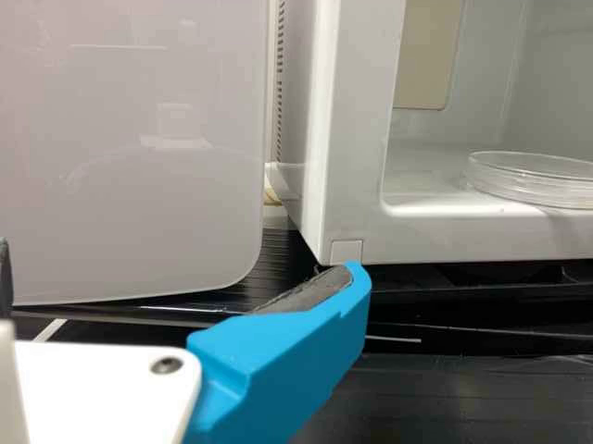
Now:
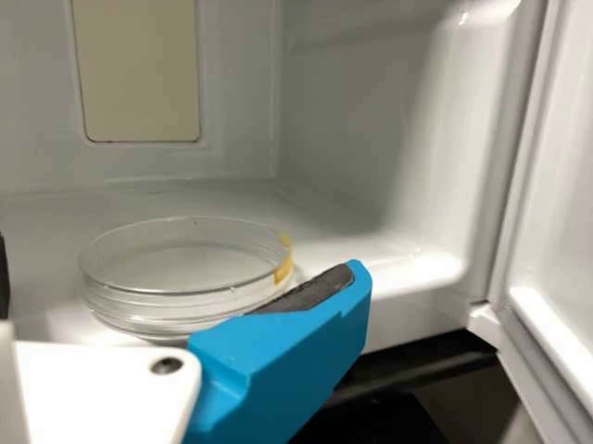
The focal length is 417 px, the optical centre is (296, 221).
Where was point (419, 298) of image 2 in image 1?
out of view
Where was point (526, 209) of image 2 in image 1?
out of view
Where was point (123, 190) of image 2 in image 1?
[387, 144]
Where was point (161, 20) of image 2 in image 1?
[435, 13]
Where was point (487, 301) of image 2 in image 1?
out of view
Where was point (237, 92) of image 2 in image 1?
[481, 70]
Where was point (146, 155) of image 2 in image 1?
[402, 119]
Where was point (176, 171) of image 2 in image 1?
[421, 133]
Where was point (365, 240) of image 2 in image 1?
out of view
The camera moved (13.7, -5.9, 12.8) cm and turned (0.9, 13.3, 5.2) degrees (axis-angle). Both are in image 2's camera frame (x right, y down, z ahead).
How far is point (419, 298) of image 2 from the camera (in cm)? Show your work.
In image 1: out of view, so can't triangulate
Depth by eye ~ 21.6 cm
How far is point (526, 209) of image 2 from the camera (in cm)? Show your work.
In image 1: out of view, so can't triangulate
Depth by eye ~ 19.9 cm
